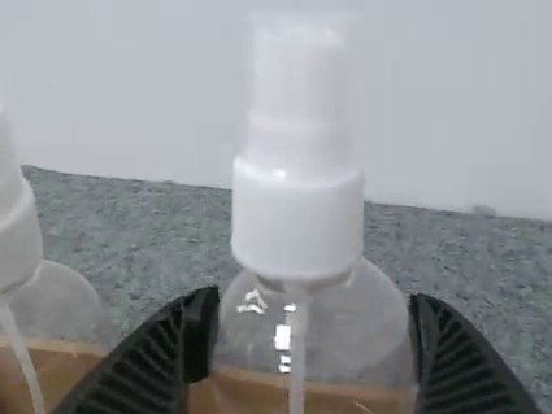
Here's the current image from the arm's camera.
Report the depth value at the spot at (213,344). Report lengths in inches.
4.7
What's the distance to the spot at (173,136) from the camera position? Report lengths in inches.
14.2
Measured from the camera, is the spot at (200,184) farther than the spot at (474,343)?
yes
